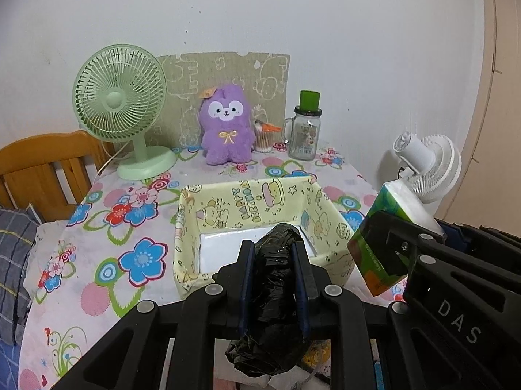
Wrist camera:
In the camera image, which way should you move to go from the green lid toward the purple plush, right or left?
left
If you rotated the image a half turn, which side of the green lid would the purple plush be on, right or left?
right
